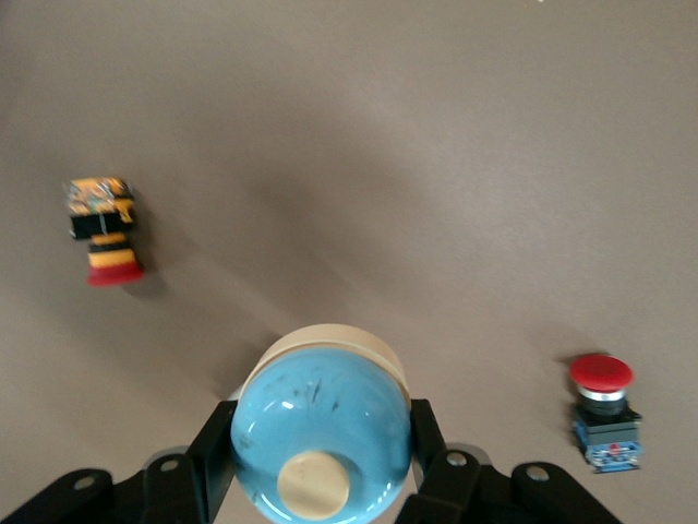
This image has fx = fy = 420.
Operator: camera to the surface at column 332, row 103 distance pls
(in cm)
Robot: 28.9 cm.
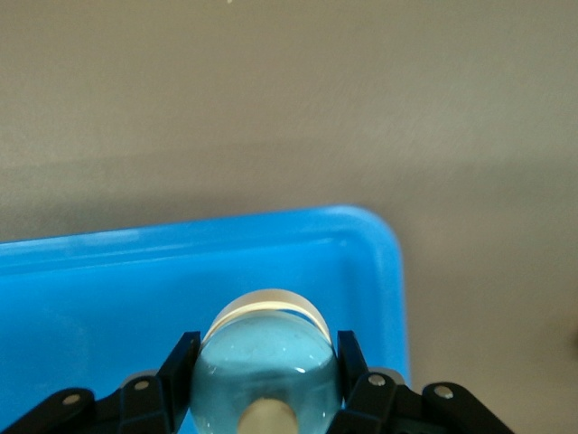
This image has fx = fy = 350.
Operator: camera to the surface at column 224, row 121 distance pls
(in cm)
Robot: 21.8 cm.
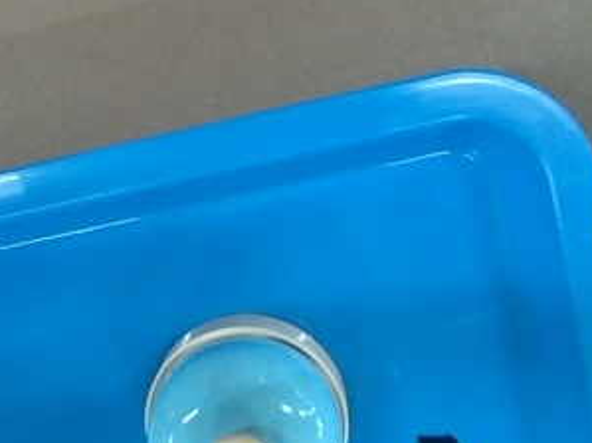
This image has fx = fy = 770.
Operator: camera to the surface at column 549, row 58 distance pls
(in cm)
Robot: 24.1 cm.
